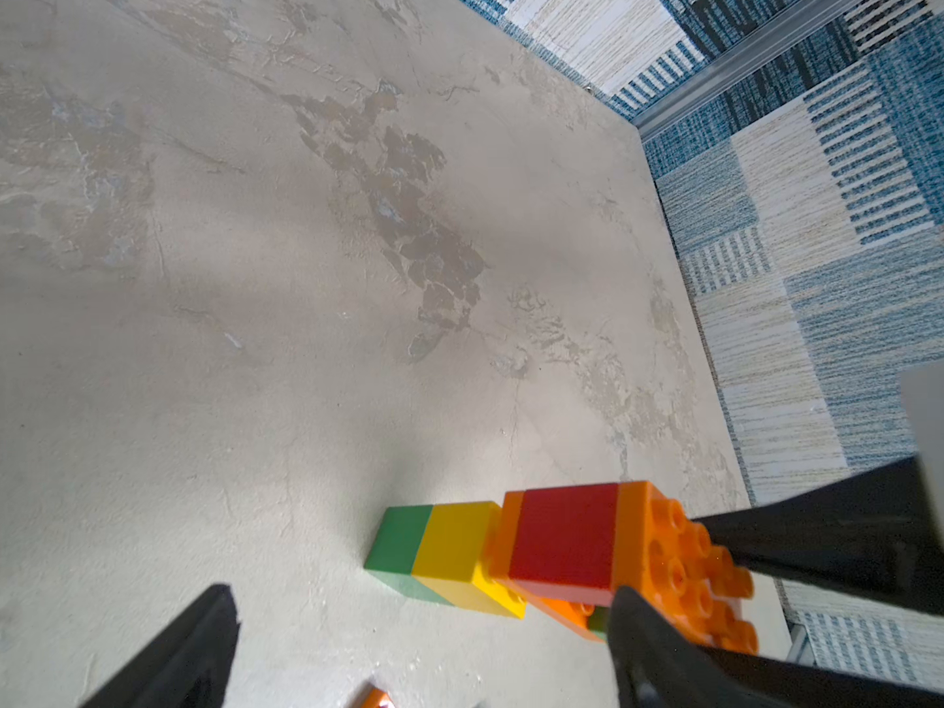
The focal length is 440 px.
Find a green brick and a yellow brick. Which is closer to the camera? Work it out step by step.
Green brick: at (391, 556), depth ≈ 20.6 cm
Yellow brick: at (461, 528), depth ≈ 18.3 cm
Depths: 18.3 < 20.6
Closer to the camera: yellow brick
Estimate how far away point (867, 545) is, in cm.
12.4
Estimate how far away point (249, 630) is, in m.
0.177
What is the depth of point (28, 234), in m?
0.166
